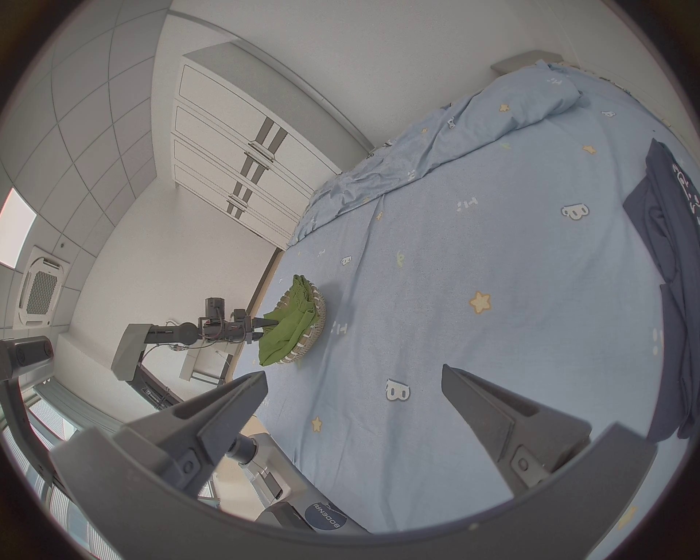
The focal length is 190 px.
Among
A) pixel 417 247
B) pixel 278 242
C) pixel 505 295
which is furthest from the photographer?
pixel 278 242

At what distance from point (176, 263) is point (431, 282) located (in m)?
3.699

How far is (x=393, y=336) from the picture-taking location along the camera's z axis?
0.357 meters

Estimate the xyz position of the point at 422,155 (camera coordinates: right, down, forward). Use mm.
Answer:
(242, -417, 532)

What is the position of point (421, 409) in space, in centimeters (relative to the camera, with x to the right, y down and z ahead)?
(11.2, 19.9, 24.8)

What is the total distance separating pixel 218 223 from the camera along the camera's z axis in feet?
9.664

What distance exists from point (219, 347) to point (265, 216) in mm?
2296

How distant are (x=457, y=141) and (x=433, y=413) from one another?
68.4cm

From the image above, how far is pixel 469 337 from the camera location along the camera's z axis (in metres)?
0.254

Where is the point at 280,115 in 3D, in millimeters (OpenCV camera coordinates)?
(-442, -1078, 945)

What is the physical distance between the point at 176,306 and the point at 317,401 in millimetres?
3391

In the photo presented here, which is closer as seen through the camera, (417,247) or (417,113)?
(417,247)

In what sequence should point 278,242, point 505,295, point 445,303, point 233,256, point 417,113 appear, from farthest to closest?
point 233,256 > point 278,242 > point 417,113 > point 445,303 > point 505,295

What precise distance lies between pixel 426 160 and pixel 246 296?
3468 mm

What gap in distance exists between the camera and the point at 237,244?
10.344ft

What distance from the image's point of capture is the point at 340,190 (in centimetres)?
89.7

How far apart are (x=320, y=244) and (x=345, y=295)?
439 millimetres

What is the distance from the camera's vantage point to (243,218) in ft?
6.866

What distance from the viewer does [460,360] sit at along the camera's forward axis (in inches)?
9.70

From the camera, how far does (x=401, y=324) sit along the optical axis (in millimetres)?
357

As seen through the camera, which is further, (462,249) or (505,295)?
(462,249)

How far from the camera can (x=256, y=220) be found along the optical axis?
6.763 feet

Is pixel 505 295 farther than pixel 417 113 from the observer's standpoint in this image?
No
